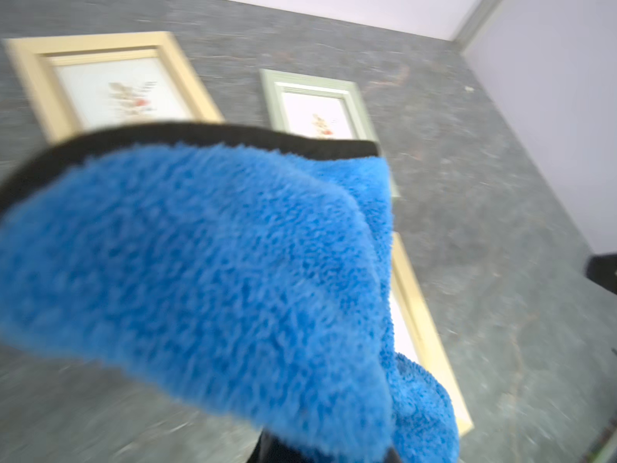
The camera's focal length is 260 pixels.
The distance from the camera to the point at (462,159) is 17.2 inches.
From the point at (550,365) to the point at (126,417) it is 18.1 inches.
The nearer to the camera, of the point at (604,230) and the point at (126,417), is the point at (126,417).
